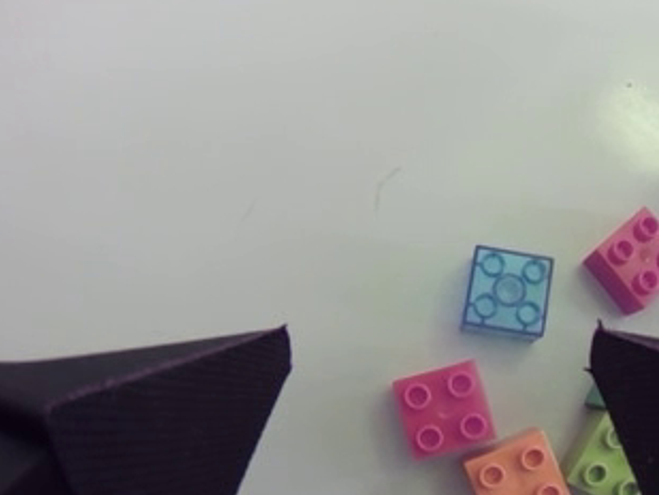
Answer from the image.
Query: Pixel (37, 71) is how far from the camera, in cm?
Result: 29.9
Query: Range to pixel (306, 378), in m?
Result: 0.197
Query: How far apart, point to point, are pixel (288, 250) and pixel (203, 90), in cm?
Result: 10.7
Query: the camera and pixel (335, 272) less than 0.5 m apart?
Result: yes
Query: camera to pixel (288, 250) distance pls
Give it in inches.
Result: 8.4
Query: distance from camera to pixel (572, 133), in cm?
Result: 20.0
